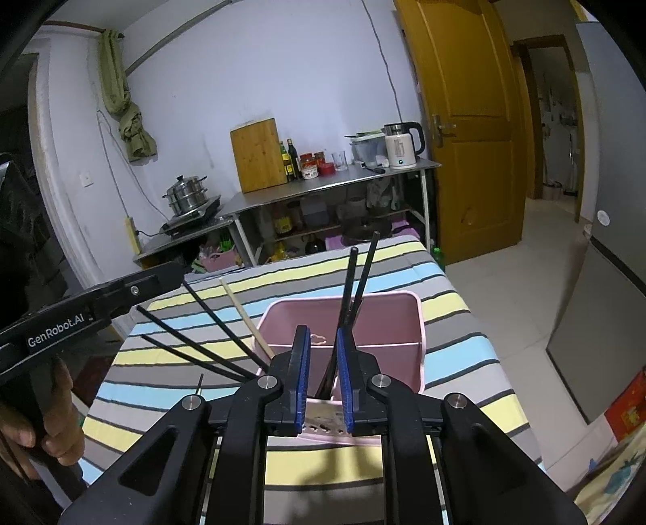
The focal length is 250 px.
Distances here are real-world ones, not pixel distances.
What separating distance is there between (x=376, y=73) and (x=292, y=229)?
1.22m

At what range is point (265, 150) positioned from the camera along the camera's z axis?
4.591 feet

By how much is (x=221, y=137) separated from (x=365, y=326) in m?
1.63

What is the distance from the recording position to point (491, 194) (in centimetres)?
131.5

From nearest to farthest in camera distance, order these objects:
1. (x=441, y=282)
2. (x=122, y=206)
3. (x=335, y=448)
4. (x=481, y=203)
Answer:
(x=335, y=448)
(x=441, y=282)
(x=122, y=206)
(x=481, y=203)

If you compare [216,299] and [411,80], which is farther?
[411,80]

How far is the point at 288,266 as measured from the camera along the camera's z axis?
1.975ft

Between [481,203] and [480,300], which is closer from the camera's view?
[480,300]

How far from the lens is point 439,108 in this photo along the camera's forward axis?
3.401ft

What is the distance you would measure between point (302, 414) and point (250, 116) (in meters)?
1.69

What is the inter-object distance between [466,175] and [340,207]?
2.758ft

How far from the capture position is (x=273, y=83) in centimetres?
122.6

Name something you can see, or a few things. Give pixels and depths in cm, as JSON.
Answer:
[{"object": "white kettle", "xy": [399, 147], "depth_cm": 107.2}, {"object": "pink bin", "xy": [388, 297], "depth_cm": 22.5}, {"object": "metal shelf", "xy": [323, 181], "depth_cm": 126.0}, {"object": "pale wooden chopstick", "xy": [242, 311], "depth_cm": 20.7}, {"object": "striped cloth", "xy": [456, 351], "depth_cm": 28.7}]

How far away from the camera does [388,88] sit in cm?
126.5

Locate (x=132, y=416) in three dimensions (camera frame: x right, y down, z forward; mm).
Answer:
(-339, 264, 288)

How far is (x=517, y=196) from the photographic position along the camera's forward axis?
1335 mm

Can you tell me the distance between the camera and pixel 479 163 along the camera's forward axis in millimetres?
1204

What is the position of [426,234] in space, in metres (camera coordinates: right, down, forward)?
(0.614, -0.206, 1.344)
